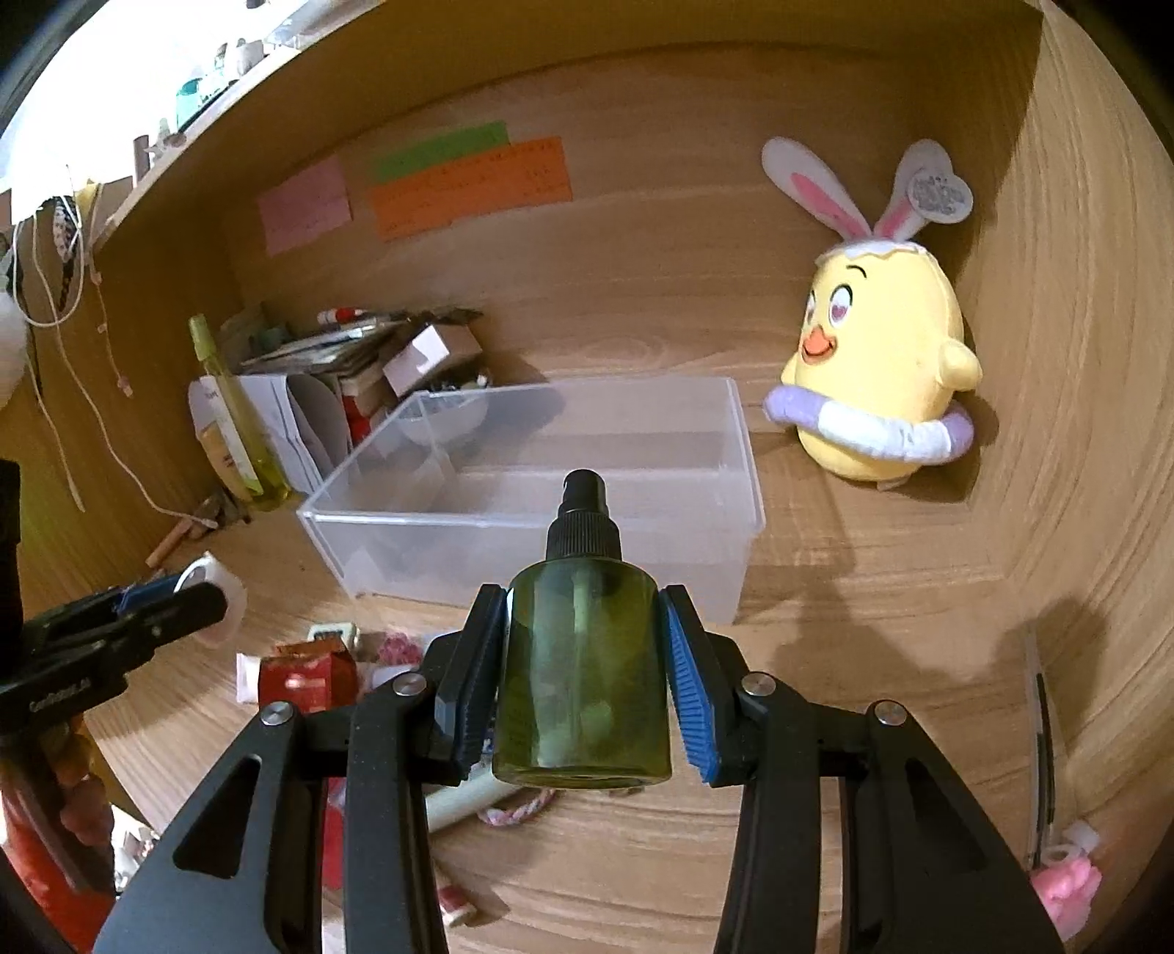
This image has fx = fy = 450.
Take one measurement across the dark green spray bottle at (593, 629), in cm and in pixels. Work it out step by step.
Real size ~ 3.6 cm
Edge pixels: (508, 629), (660, 629)
Apparent size = 660 - 508 = 152 px
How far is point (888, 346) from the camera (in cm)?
22.1
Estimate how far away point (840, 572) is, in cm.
23.9
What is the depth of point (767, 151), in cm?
27.1
